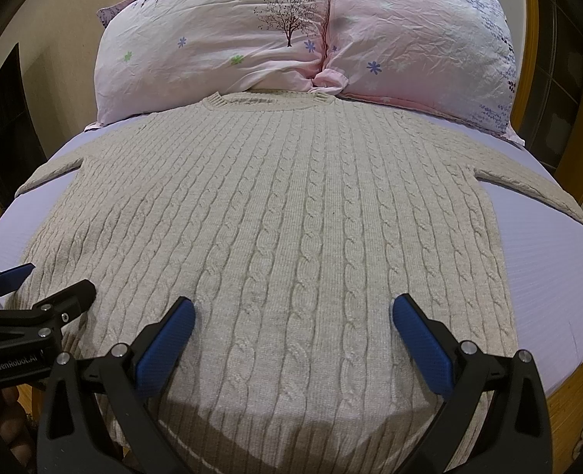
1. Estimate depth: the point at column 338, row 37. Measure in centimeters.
43.6 cm
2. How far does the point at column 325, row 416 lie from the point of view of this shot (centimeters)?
9.3 cm
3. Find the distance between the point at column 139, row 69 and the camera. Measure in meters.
0.415 m
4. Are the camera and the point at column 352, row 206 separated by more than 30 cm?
no
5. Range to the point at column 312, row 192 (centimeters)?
21.0 cm
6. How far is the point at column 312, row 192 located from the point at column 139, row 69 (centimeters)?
62.1 cm
